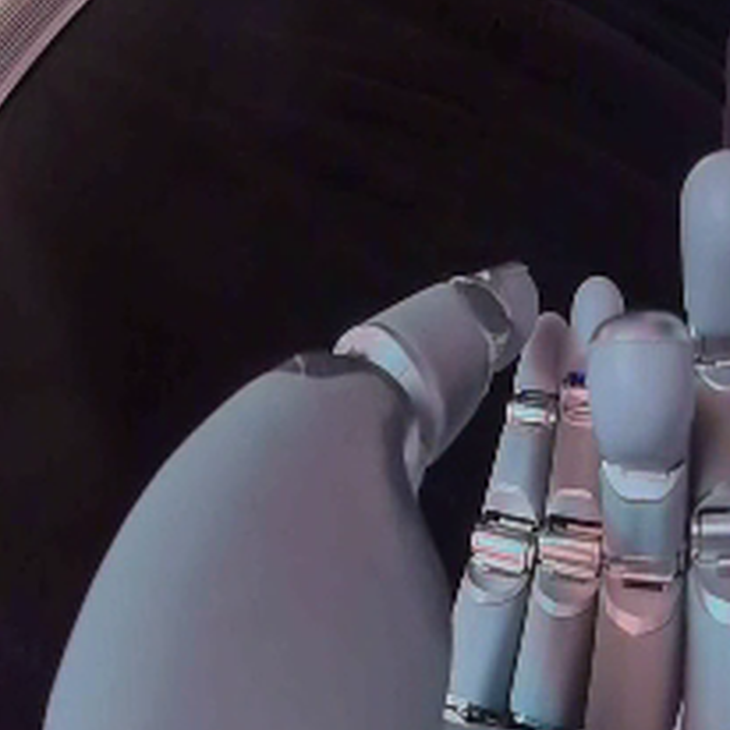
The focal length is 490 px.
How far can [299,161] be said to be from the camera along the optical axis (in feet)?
2.507

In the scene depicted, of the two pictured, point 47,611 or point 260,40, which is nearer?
point 47,611

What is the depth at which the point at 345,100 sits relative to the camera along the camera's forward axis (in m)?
0.805

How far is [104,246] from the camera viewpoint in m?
0.767

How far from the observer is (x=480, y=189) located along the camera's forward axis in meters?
0.704

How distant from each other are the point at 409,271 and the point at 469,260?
86mm

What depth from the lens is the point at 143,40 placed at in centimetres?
98.9

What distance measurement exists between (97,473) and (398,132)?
24.40 inches

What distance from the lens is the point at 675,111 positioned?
75.6 cm

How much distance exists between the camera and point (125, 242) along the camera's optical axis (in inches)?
29.92

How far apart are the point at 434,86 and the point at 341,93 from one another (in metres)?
0.161

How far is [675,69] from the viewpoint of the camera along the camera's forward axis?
0.806m

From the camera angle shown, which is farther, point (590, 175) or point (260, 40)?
point (260, 40)

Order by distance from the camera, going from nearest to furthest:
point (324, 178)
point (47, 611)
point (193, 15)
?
point (47, 611), point (324, 178), point (193, 15)

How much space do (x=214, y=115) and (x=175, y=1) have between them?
442mm

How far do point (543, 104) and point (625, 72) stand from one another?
21.8 cm

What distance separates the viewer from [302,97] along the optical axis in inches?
32.36

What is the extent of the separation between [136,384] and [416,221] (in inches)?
17.58

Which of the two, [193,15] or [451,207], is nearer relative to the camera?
[451,207]

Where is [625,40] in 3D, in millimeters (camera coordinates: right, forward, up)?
(525, 838, 563)

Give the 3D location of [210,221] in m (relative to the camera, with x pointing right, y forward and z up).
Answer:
(-0.246, 0.743, 0.185)

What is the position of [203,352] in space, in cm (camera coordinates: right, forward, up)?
(-22.7, 66.1, 1.7)

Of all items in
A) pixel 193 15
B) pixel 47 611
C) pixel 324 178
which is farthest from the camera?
pixel 193 15
